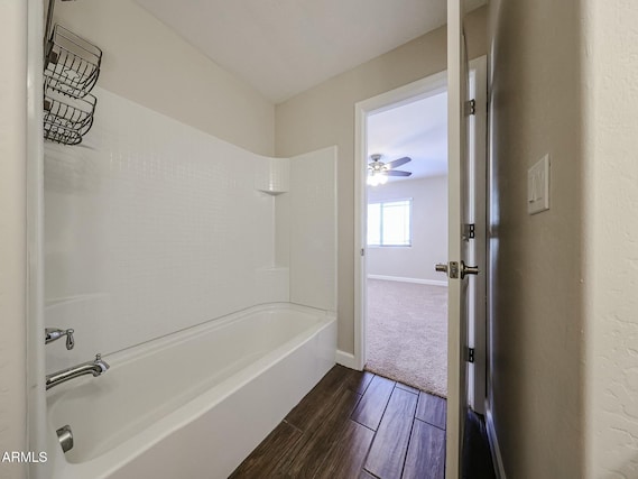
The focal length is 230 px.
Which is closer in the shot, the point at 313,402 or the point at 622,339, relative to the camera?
the point at 622,339

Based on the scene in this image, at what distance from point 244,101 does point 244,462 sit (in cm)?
251

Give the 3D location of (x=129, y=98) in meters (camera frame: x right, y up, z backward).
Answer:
(-1.14, 0.85, -1.40)

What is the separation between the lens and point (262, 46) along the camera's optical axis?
5.51 ft

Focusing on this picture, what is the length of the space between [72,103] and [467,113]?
198 cm

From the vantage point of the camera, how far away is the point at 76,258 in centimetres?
118

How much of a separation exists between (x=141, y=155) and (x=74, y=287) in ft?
2.62

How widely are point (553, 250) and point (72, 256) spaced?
1.86 metres

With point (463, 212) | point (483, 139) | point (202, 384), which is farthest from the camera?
point (202, 384)

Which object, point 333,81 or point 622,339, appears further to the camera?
point 333,81

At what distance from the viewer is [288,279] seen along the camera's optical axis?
2214mm

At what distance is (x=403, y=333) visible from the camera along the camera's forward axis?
2440mm

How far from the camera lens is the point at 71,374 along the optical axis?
977mm

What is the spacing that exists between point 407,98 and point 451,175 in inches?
44.8

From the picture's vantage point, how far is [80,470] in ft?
2.28

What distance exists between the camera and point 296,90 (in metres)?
2.11

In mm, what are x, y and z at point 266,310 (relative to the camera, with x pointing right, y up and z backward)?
(-466, -638, -2064)

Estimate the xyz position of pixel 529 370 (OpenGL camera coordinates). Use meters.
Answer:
(0.61, -0.38, -0.63)

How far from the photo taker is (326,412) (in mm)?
1349

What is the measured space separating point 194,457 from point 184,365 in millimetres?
723

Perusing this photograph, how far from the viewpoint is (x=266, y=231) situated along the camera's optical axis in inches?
86.5

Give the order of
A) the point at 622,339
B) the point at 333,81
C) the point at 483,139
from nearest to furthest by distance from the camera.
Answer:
the point at 622,339 → the point at 483,139 → the point at 333,81
